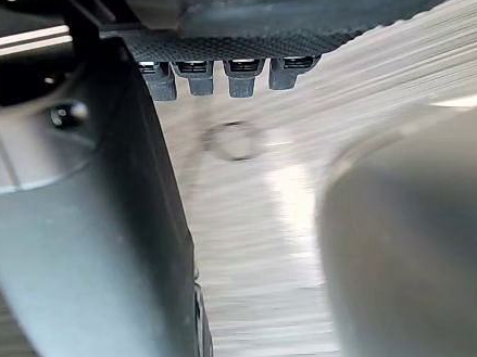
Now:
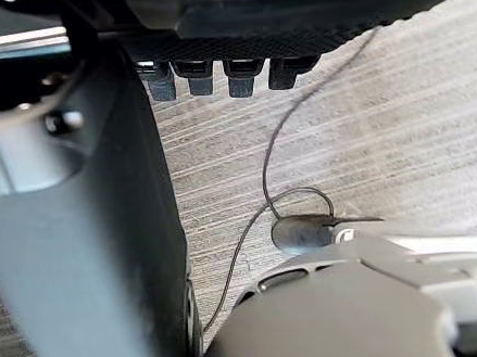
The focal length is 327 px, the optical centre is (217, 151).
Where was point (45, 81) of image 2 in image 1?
on the gripper
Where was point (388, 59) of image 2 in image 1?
out of view
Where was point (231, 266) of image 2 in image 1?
hidden
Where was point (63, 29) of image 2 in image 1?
on the gripper
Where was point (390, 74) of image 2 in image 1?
hidden
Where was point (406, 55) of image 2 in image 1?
out of view
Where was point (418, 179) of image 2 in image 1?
[340, 116]
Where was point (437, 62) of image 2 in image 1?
out of view
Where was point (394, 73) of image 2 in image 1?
hidden
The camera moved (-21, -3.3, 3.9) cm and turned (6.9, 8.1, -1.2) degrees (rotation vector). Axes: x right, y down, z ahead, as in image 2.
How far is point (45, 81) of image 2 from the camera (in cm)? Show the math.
Same point in image 1: it moves with the camera, so can't triangulate
Estimated depth ≈ 4.7 cm
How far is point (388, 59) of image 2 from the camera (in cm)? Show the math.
Same point in image 1: out of view, so can't triangulate
Estimated depth ≈ 59.2 cm
